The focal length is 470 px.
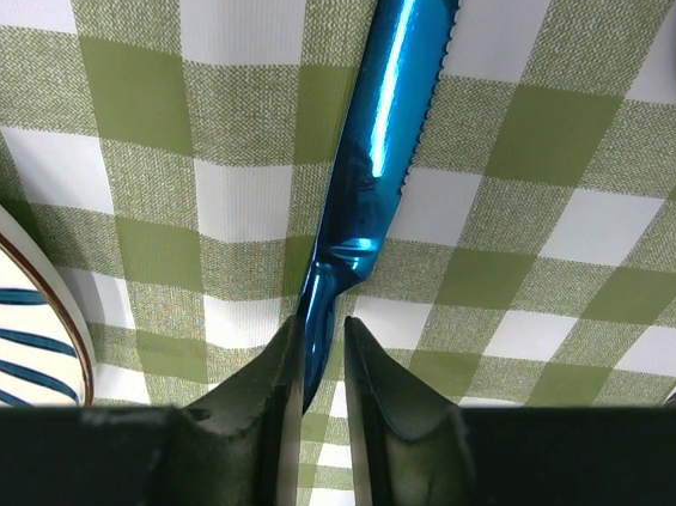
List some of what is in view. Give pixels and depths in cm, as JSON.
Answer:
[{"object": "knife", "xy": [384, 132], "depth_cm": 11.3}]

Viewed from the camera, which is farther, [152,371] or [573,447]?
[152,371]

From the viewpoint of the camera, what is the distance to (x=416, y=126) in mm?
113

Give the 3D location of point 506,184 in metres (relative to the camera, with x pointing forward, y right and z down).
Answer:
(0.126, 0.045, -0.018)

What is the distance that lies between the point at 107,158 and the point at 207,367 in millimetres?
86

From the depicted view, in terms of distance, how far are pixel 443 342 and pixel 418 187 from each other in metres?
0.066

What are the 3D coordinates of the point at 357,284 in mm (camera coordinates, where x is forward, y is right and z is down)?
(149, 6, 10)

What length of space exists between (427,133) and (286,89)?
36 millimetres

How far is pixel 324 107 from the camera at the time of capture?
110 mm

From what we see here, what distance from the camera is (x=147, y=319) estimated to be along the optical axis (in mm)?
157

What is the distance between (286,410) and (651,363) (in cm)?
15.6

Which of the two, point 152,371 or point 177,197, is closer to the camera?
point 177,197

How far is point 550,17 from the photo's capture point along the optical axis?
0.328 feet

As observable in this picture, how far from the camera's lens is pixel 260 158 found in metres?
0.118

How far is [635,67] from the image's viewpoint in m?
0.106

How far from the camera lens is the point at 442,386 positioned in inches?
7.21

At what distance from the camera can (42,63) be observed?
0.105 metres

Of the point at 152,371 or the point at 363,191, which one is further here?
the point at 152,371
